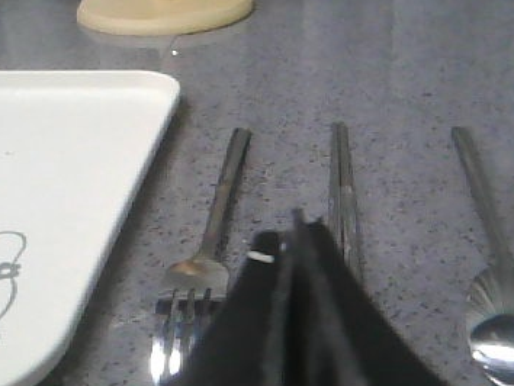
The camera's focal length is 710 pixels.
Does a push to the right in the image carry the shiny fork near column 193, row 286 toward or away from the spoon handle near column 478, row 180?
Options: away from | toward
toward

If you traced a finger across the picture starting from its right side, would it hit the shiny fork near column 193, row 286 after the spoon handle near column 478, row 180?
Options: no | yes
yes

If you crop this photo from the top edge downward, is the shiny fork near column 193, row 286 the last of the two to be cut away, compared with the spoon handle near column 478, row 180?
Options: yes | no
yes

